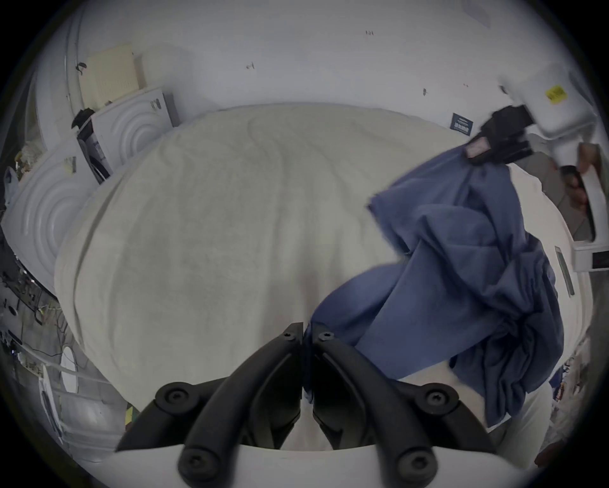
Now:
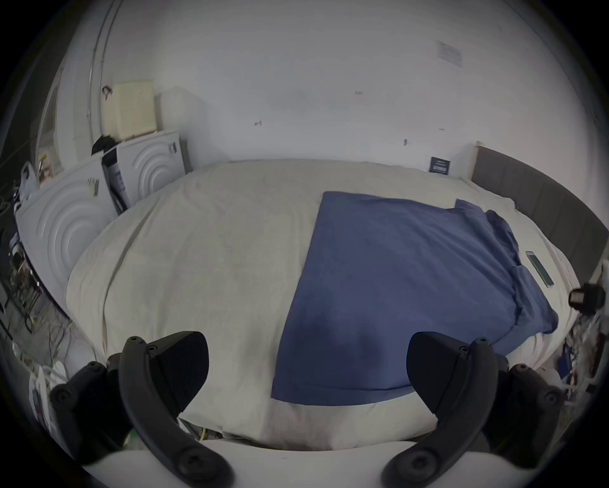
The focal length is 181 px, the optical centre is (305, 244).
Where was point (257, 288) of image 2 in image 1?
[208, 280]
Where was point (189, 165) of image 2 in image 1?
[177, 118]
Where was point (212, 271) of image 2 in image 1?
[161, 251]
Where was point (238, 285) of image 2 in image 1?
[186, 273]
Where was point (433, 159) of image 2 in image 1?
[455, 116]
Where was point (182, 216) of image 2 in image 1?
[150, 177]
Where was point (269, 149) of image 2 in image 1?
[264, 93]
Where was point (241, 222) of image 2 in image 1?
[209, 177]
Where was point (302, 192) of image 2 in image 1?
[295, 135]
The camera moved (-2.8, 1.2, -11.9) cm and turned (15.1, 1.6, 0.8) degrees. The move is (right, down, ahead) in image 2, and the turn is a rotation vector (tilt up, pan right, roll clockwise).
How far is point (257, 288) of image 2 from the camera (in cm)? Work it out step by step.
Same point in image 1: (208, 280)
Lens distortion: too large to triangulate
Depth by eye ≈ 26.6 cm
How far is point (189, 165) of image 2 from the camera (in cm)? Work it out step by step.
Same point in image 1: (177, 118)
Lens distortion: too large to triangulate
Depth by eye ≈ 120.9 cm
